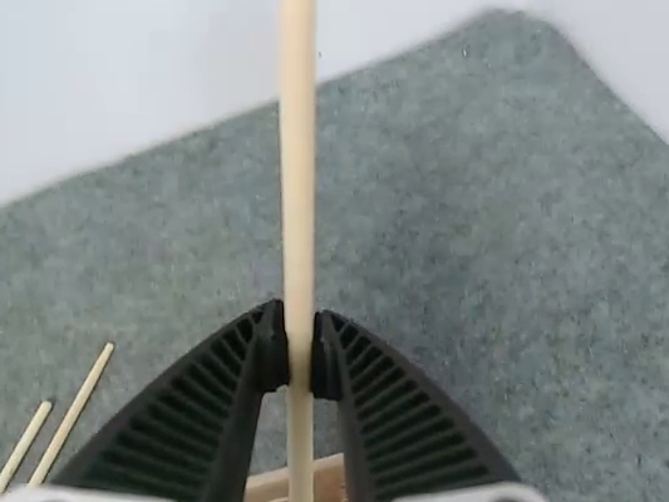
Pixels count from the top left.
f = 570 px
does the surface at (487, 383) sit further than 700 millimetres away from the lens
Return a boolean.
False

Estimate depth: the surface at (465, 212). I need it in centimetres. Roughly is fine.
Around 38 centimetres.

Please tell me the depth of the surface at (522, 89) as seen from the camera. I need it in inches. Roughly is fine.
Around 17 inches.

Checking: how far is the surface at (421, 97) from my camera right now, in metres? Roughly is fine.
Around 0.44 metres.

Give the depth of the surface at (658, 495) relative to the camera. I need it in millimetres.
Around 293 millimetres.

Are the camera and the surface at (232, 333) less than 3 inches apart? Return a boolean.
False

